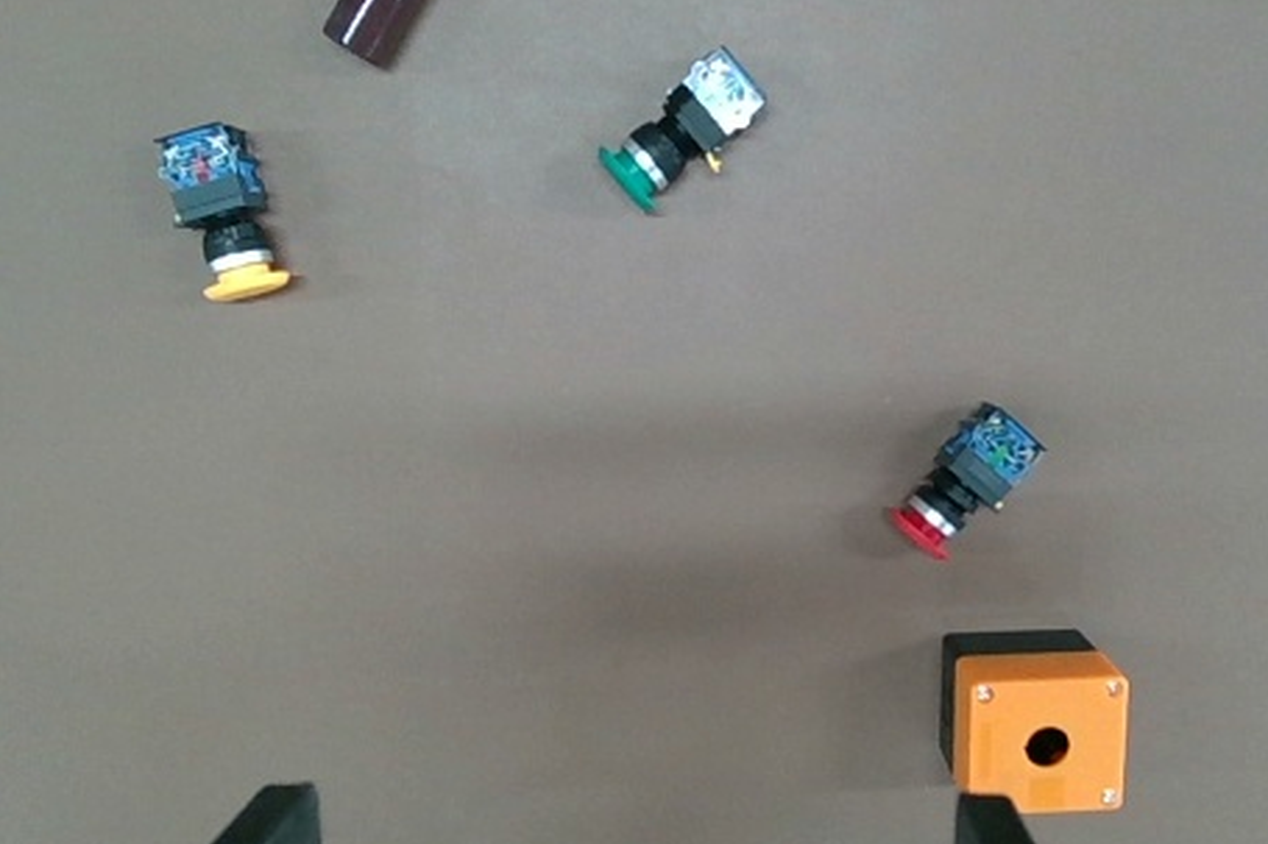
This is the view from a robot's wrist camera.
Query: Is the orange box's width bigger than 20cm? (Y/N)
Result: N.
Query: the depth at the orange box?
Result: 52.1cm.
